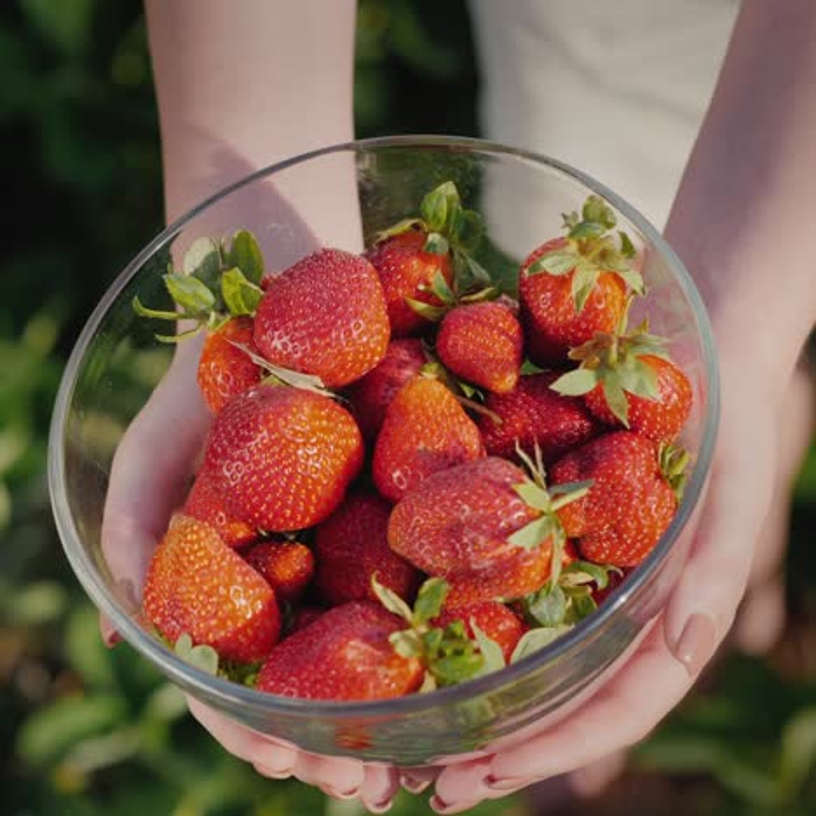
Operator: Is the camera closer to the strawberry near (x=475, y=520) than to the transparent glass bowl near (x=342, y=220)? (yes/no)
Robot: yes
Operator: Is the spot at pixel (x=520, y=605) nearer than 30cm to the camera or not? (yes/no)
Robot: no
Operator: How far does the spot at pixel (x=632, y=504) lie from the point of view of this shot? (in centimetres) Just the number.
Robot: 50.0
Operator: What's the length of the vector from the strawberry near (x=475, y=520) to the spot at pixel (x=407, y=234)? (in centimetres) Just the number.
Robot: 10.8
